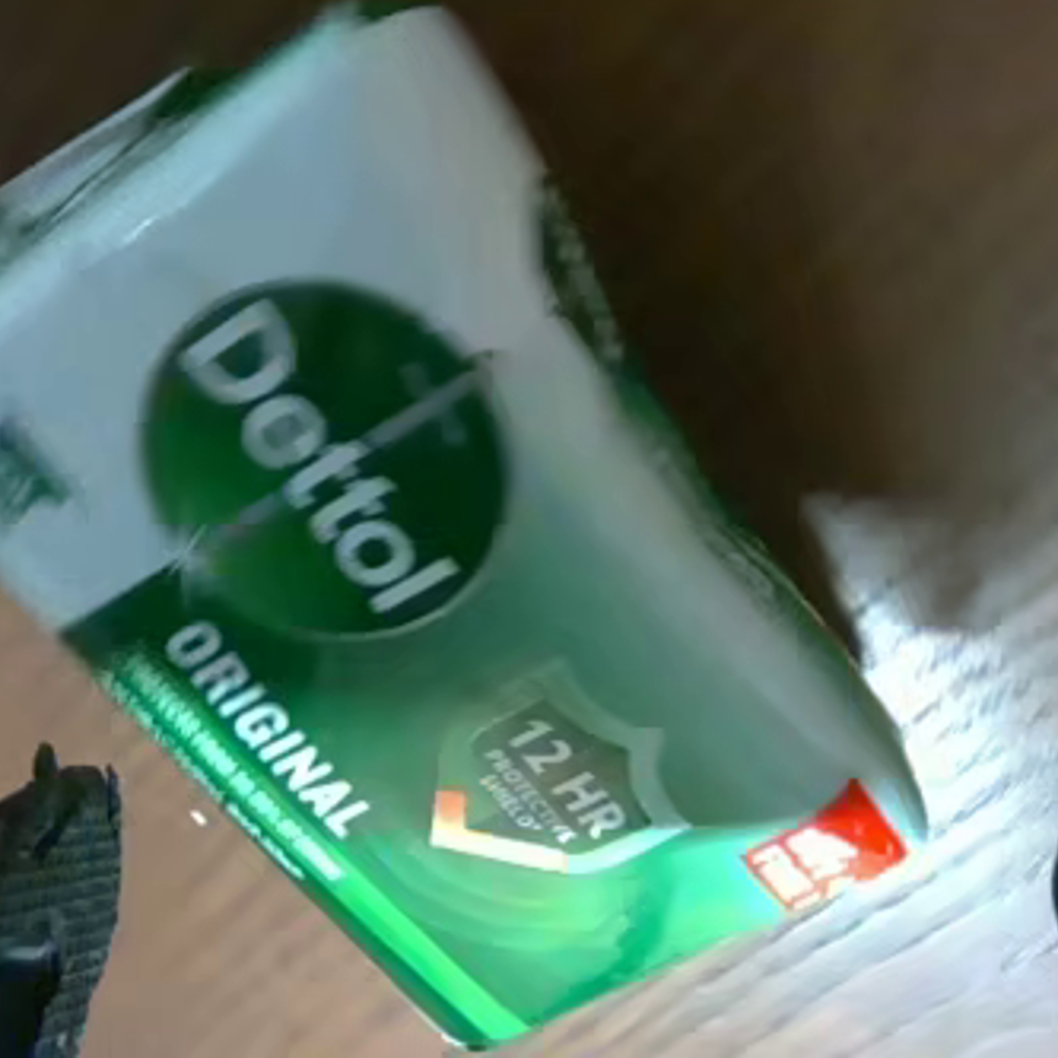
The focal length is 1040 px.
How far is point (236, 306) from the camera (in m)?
0.071
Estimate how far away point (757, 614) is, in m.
0.084
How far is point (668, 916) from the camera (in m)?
0.093
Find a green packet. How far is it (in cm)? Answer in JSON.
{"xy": [252, 401], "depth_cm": 7.3}
